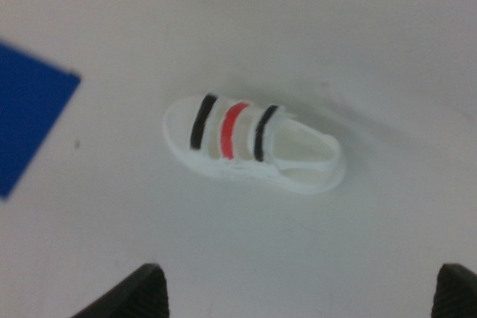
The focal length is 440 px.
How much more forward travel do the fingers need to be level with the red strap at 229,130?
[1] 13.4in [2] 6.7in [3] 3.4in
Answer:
[2]
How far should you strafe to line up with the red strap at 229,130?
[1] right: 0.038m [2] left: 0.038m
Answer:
[2]
